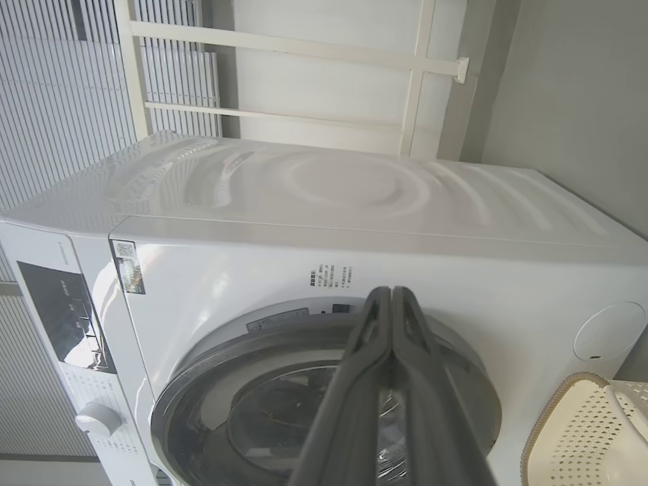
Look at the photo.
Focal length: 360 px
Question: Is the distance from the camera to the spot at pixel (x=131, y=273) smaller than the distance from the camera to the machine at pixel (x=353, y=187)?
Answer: yes

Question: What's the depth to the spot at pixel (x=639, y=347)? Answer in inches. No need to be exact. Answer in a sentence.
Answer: Relative to the camera, the spot at pixel (x=639, y=347) sits at a depth of 18 in.

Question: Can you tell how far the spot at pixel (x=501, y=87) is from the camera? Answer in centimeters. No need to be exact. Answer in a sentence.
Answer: Looking through the camera, the spot at pixel (x=501, y=87) is about 90 cm away.

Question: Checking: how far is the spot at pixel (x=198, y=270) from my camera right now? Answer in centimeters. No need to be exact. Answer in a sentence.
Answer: The z-distance from the camera to the spot at pixel (x=198, y=270) is 40 cm.

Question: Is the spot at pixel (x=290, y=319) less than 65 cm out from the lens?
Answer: yes

